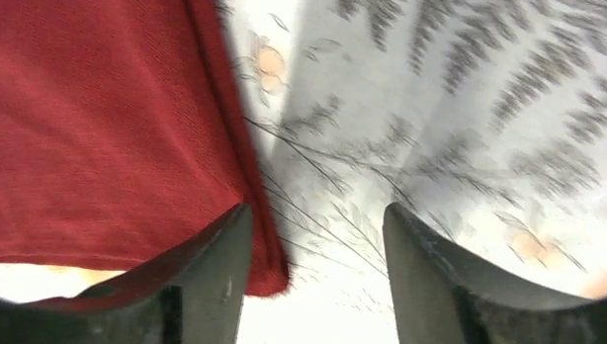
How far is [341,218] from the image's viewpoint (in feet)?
0.54

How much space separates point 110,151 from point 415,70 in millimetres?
136

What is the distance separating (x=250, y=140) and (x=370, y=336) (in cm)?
9.6

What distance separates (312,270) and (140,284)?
0.347 feet

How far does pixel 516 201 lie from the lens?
13.3cm

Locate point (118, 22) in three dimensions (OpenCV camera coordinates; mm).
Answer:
(-68, -56, 159)

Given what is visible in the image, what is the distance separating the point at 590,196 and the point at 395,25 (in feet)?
0.25

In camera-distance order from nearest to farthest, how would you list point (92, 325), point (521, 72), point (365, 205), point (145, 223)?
point (92, 325) < point (521, 72) < point (365, 205) < point (145, 223)

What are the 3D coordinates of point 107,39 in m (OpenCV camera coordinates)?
(-0.075, -0.051, 0.164)

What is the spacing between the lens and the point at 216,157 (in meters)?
0.17

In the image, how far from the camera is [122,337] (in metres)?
0.06

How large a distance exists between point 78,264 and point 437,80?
0.705ft

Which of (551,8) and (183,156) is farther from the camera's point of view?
(183,156)

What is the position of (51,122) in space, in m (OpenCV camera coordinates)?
(-0.114, -0.023, 0.196)

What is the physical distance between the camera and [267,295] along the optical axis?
0.624ft

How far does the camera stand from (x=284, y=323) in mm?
200

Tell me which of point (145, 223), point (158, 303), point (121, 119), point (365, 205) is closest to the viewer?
point (158, 303)

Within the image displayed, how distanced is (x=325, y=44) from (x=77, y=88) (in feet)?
0.36

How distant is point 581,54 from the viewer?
11.0cm

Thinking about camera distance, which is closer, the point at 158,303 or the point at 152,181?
the point at 158,303

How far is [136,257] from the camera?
21.6cm

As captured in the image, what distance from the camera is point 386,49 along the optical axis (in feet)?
0.43

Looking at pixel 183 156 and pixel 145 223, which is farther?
pixel 145 223
